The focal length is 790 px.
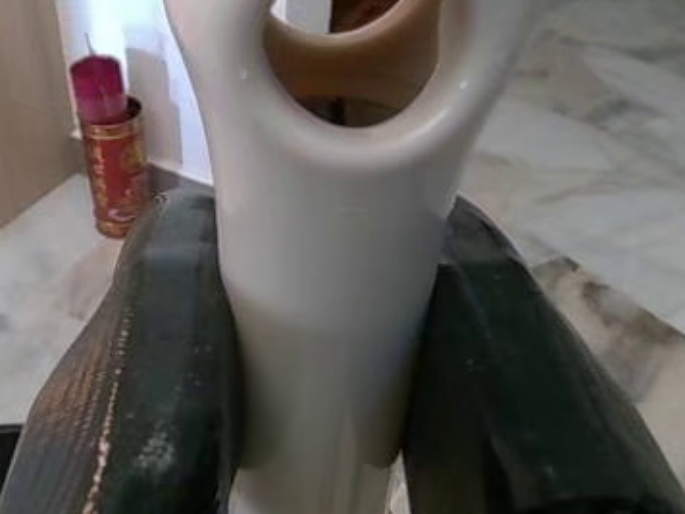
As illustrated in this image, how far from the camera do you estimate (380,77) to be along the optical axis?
68 millimetres

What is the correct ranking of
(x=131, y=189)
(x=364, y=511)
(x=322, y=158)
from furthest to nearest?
1. (x=131, y=189)
2. (x=364, y=511)
3. (x=322, y=158)

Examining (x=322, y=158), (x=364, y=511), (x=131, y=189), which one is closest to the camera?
(x=322, y=158)

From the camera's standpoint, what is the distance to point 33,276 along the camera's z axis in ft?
3.795

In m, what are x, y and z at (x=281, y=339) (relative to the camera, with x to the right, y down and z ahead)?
(-0.006, 0.007, 0.070)

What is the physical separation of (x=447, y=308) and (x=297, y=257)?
1.7 cm

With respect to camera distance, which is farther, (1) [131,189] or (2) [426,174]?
(1) [131,189]

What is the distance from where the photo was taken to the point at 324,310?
68 mm

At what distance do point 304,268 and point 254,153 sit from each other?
1.1 centimetres

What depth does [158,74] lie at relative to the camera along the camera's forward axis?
1.170 metres

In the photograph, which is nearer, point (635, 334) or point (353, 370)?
point (353, 370)

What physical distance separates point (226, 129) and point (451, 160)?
18 mm

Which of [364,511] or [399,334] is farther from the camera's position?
[364,511]

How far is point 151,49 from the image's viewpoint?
1148mm

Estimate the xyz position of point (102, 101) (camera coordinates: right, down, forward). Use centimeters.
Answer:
(-34.9, -22.8, 109.1)

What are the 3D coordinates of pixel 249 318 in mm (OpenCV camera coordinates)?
(-8, 5, 70)

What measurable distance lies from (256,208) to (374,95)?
0.015 meters

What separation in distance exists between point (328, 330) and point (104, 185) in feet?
3.819

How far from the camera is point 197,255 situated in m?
0.073

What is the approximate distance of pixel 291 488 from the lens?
86mm

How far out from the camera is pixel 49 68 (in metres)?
1.206

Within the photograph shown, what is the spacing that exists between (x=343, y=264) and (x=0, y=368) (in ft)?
3.527

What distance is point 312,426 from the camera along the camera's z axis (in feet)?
0.256
